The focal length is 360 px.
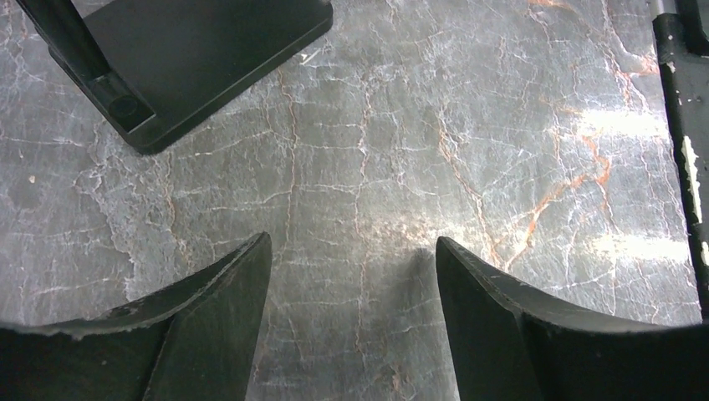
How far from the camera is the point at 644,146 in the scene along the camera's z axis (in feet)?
0.60

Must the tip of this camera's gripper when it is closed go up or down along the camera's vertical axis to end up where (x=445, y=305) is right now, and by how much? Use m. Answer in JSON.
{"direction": "down", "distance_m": 0.020}

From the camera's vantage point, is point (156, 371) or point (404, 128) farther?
point (404, 128)

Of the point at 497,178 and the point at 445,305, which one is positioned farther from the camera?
the point at 497,178

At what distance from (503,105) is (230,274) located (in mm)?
152

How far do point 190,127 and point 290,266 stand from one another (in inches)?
3.03

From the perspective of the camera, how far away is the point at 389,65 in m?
0.18

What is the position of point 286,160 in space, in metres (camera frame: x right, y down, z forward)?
(-0.033, -0.018, 0.163)

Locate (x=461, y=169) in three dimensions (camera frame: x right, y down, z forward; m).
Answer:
(0.048, -0.015, 0.171)

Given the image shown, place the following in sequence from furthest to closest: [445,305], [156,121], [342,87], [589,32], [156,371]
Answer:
1. [589,32]
2. [342,87]
3. [156,121]
4. [445,305]
5. [156,371]

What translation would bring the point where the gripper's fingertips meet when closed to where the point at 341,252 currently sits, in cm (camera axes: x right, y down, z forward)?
(-0.6, 0.3, 0.6)

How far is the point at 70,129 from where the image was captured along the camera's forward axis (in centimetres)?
15.7

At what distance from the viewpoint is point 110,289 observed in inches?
5.62

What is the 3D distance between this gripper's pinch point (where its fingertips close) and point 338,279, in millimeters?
16

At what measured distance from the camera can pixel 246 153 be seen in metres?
0.16

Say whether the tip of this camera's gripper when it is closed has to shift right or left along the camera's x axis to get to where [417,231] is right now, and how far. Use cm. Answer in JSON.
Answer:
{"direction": "right", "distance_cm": 2.7}

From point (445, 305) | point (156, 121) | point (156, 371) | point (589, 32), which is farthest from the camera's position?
point (589, 32)

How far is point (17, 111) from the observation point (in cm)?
15.7

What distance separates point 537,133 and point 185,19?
0.589ft

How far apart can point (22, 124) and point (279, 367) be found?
0.15 metres

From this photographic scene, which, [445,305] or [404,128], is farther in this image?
[404,128]

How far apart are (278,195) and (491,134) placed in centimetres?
10.6

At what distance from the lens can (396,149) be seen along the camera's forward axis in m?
0.17

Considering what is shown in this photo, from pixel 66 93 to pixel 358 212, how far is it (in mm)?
142

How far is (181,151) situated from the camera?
0.524 ft

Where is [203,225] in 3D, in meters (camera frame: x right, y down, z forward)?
(-0.066, 0.010, 0.153)

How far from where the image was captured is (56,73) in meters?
0.16
